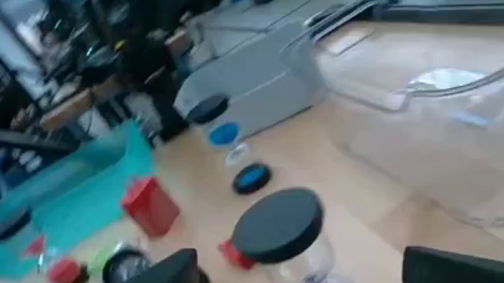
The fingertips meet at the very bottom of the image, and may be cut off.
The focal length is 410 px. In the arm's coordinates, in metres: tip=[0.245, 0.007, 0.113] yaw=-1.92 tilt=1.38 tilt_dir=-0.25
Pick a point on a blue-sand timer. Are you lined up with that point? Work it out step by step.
Blue-sand timer: pixel (309, 274)
Going straight down, the gripper lands: below the image
Error right in the image ≈ -0.025 m
Error up in the image ≈ 0.071 m
Image right, in the arm's axes = (cos(yaw), sin(yaw)) = (cos(-1.92), sin(-1.92)) = (-0.342, -0.940)
Image up, in the arm's axes = (-sin(yaw), cos(yaw)) = (0.940, -0.342)
Move = error right × image right + error up × image up = -0.025 × (-0.342, -0.940) + 0.071 × (0.940, -0.342) = (0.075, -0.001) m
Goal = tip + move = (0.245, 0.007) + (0.075, -0.001) = (0.320, 0.006) m
Distance to move = √(0.075² + (-0.001)²) = 0.075 m
Lined up (within 0.02 m)? 0.075 ≥ 0.02, so no
